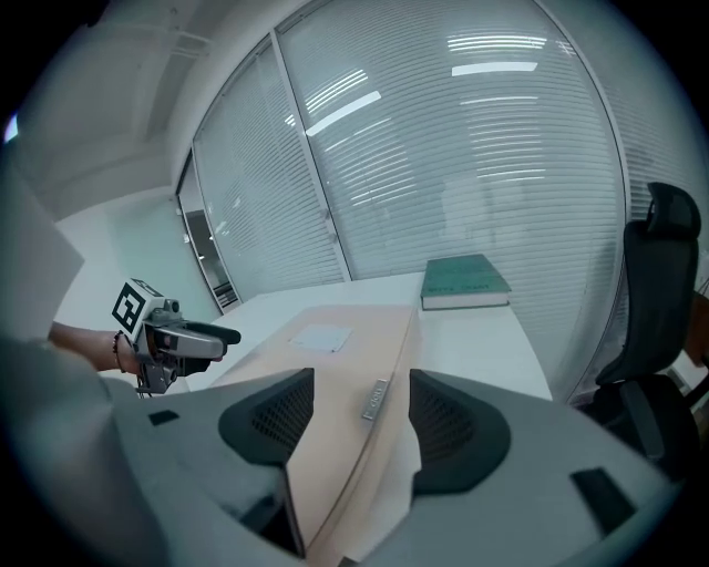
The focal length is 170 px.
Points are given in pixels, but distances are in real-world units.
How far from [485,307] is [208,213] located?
66.44 inches

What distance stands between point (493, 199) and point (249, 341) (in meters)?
0.81

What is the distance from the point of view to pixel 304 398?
0.269 feet

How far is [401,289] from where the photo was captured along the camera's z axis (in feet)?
1.51

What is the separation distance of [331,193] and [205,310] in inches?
82.58

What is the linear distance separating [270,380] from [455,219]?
56.0 centimetres

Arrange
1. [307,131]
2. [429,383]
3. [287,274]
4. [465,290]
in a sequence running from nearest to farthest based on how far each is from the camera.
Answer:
[429,383] < [465,290] < [307,131] < [287,274]

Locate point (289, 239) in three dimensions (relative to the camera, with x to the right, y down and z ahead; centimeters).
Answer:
(-31.8, -20.9, 75.5)

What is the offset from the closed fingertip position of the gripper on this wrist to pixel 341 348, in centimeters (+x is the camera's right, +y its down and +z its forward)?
(-1.1, 2.6, 8.8)

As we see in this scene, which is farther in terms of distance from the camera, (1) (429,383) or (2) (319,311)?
(2) (319,311)

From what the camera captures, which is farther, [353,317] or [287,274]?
[287,274]

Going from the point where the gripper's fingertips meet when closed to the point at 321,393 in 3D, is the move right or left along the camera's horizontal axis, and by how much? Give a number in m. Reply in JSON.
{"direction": "left", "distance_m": 0.025}

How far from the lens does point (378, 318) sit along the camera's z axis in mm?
237

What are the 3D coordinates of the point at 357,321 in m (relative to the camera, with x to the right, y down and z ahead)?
(0.001, 0.057, 0.244)

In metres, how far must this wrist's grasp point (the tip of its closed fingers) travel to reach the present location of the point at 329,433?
0.06

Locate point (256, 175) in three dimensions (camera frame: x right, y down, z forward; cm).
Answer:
(-51.1, -55.3, 69.4)

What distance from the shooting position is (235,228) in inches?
35.96

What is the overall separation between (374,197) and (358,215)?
0.09m

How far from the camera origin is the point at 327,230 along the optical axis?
2.140ft

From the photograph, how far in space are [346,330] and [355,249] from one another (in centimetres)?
45.1

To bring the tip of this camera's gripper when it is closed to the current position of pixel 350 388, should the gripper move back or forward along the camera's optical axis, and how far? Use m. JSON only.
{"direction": "forward", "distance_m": 0.031}

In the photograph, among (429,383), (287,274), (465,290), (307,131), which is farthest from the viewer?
(287,274)

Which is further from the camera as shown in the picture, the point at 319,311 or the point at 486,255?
the point at 486,255

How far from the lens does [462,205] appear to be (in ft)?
1.37

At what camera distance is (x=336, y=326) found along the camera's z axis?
247mm

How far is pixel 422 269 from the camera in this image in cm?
54.8

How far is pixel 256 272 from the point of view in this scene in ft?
3.19
